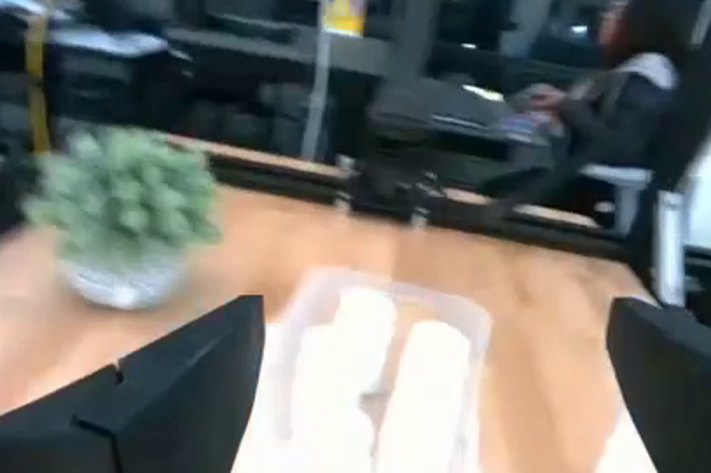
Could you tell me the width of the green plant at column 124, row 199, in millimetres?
142 mm.
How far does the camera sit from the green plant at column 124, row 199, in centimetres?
42.6 cm.
